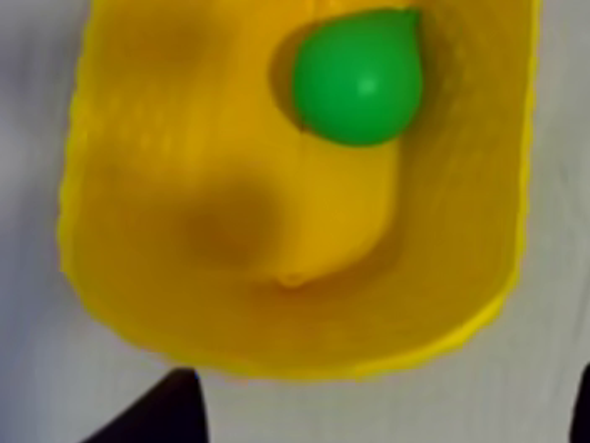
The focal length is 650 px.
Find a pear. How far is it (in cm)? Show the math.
Location: (356, 74)
Opposite edges: (292, 77), (421, 77)
Apparent size = 421 - 292 = 129 px
True size ~ 6.2 cm
Depth = focal length * true size / apparent size = 650 * 6.2 / 129 = 31.2 cm
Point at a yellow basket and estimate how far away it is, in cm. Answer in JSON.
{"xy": [138, 202], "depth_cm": 28.9}
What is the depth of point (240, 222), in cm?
35.2
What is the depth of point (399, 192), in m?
0.360
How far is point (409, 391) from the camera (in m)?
0.378
